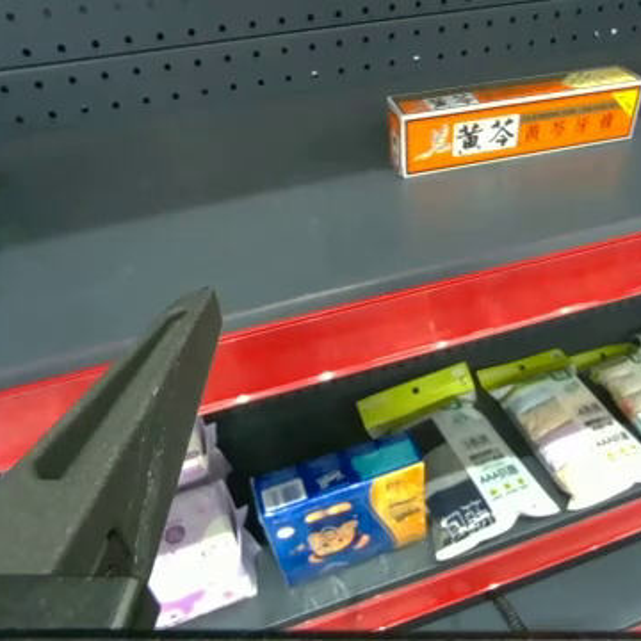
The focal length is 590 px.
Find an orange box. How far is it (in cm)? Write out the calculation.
Position in the image: (485, 123)
Edges: (512, 81), (522, 154)
Apparent span = √((522 − 512)² + (154 − 81)²) = 74 px
Real span ≈ 5.1 cm
Distance from the camera = focal length × real span ÷ apparent span = 590 × 5.1 ÷ 74 = 40.7 cm
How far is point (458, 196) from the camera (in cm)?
39.5
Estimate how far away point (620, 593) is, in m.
0.996
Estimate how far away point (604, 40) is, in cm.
61.2
